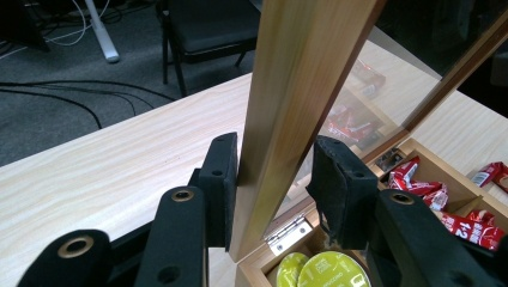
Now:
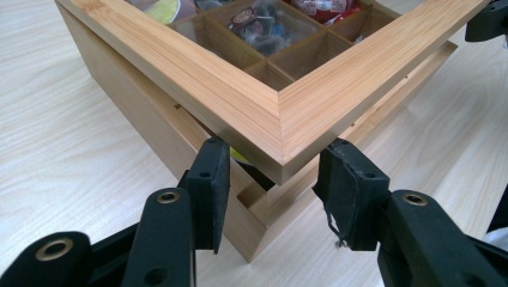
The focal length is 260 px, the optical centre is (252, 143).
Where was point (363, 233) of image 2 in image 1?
on the gripper
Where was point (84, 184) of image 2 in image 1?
out of view
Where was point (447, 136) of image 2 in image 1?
out of view
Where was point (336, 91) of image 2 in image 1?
out of view
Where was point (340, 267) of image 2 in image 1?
out of view
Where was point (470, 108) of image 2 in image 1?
out of view
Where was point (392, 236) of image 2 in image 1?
on the gripper
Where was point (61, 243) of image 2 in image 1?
on the gripper
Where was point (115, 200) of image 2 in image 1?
out of view
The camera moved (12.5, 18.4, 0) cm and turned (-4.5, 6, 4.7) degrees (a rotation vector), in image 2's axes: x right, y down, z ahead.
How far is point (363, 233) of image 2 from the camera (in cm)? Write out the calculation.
Same point in image 1: it moves with the camera, so can't triangulate
Estimated depth ≈ 7.6 cm
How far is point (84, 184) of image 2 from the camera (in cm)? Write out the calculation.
Same point in image 1: out of view, so can't triangulate
Estimated depth ≈ 18.6 cm
